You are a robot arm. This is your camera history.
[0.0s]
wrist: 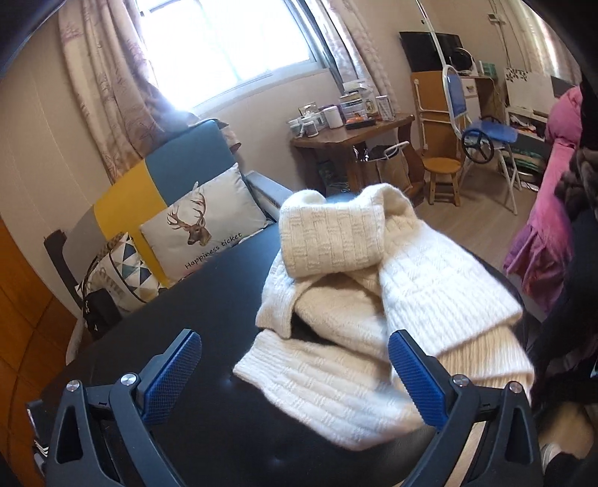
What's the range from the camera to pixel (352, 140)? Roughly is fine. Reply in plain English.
Looks like 819mm.
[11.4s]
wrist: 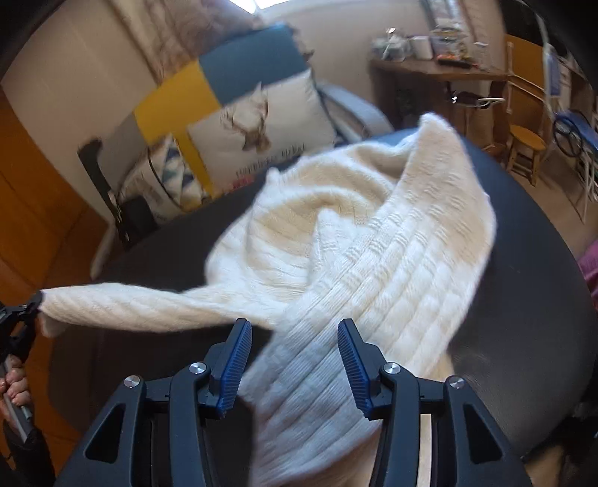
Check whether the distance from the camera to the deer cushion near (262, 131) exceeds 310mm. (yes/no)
yes
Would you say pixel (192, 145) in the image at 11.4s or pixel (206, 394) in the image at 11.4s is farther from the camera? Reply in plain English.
Pixel (192, 145) in the image at 11.4s.
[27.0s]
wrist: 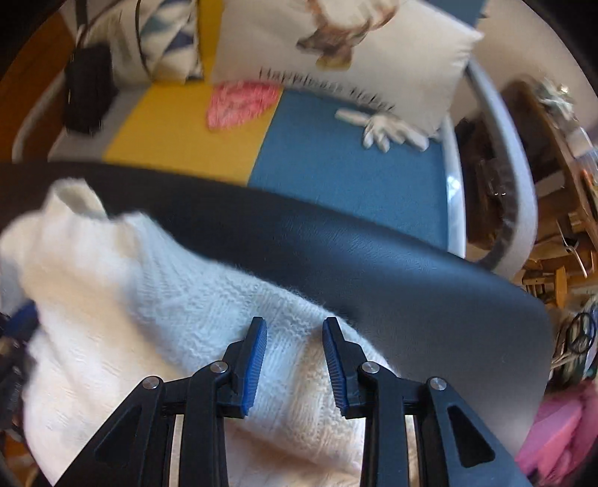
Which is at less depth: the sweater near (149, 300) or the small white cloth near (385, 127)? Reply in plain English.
The sweater is the nearer one.
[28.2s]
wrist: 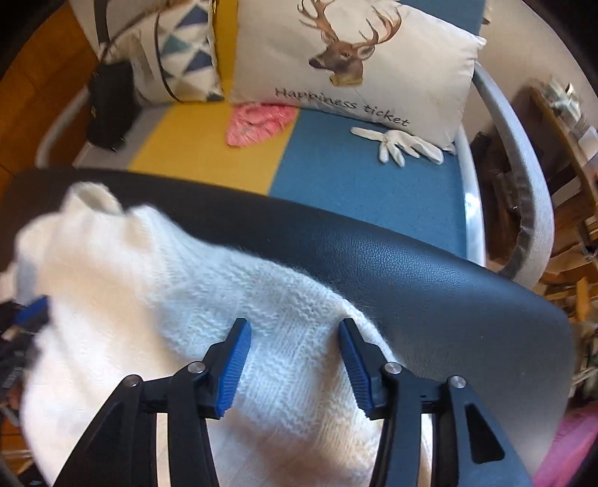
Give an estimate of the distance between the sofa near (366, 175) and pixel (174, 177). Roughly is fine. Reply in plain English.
Around 309mm.
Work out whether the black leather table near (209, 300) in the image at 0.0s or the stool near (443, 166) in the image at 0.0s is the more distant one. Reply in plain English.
The stool is more distant.
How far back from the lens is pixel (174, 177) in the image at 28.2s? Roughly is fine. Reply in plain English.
173mm, roughly.
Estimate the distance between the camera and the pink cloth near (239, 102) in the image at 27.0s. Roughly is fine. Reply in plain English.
Looks like 359mm.
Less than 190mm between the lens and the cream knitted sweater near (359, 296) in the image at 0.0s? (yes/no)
no
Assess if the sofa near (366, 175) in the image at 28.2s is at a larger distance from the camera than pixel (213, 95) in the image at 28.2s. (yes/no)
no
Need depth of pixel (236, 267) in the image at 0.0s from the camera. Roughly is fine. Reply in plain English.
Around 477mm.
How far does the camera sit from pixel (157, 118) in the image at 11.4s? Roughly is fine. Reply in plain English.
Roughly 730mm from the viewpoint.
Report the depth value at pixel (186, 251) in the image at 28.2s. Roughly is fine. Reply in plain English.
Roughly 133mm.
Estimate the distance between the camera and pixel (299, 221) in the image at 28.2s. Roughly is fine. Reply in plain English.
Estimated at 150mm.
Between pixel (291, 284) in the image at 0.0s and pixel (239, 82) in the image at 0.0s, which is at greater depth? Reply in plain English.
pixel (239, 82) in the image at 0.0s
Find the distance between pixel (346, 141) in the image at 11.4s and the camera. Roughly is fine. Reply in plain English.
It's about 751mm away.
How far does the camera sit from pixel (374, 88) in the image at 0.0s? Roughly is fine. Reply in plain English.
949mm.
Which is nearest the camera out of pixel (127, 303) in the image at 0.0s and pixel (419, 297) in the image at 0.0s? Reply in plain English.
That's pixel (419, 297) in the image at 0.0s.
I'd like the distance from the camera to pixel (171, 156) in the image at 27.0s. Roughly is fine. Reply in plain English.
About 350mm from the camera.
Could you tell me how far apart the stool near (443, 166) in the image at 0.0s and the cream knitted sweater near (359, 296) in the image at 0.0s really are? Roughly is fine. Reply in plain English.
The distance is about 1163mm.
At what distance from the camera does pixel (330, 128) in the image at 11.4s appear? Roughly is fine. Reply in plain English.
Pixel (330, 128) in the image at 11.4s sits about 716mm away.
